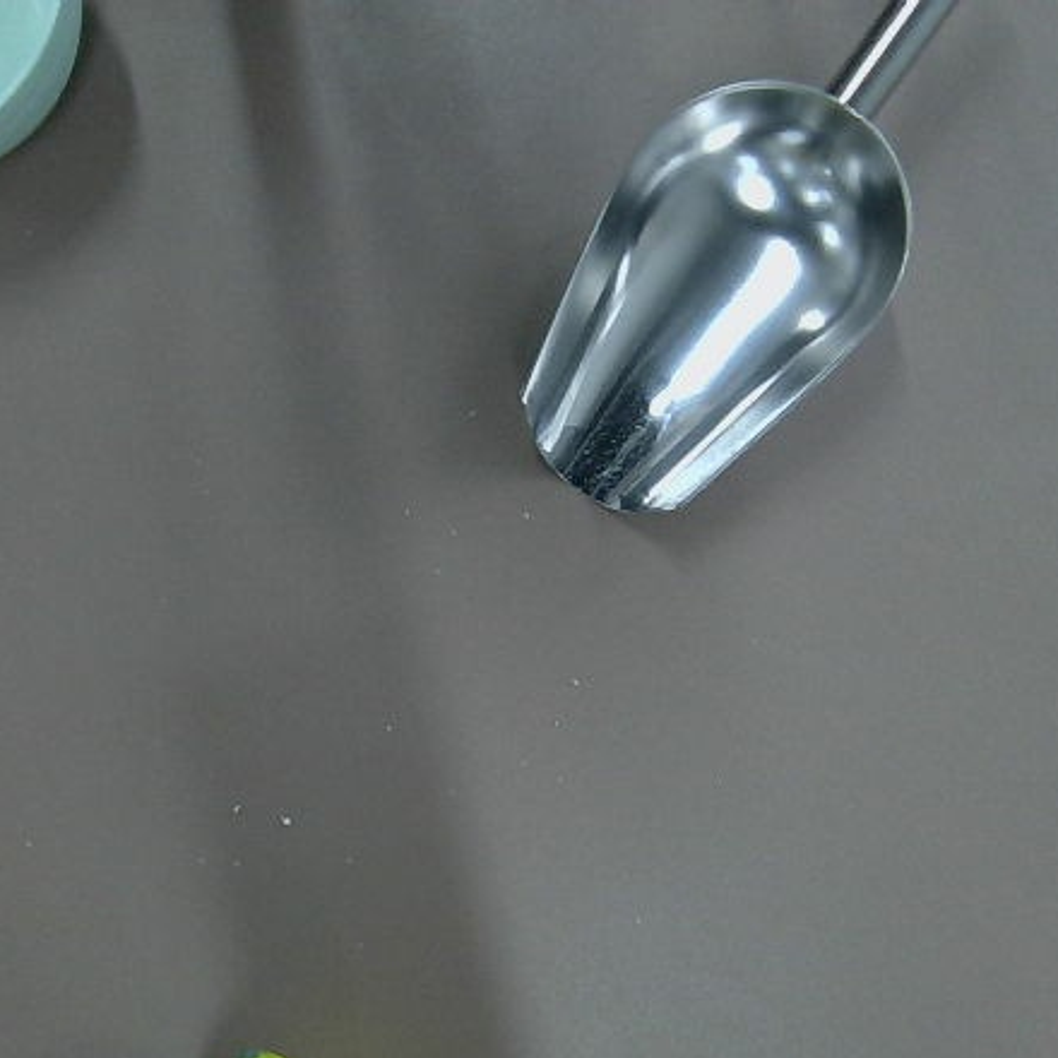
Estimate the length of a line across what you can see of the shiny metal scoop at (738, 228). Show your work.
Actual size ≈ 9.5 cm
Endpoints: (633, 165), (879, 313)
Size in the image = √((879 − 633)² + (313 − 165)²) = 287 px
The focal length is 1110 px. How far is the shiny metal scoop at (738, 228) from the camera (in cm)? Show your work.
Distance = focal length × actual size / size in the image = 1110 × 9.5 / 287 = 36.7 cm
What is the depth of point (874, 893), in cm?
38.5
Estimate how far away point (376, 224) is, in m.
0.42
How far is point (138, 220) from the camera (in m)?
0.43
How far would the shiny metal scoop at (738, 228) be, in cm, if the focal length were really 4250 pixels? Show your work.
Distance = focal length × actual size / size in the image = 4250 × 9.5 / 287 = 140.7 cm
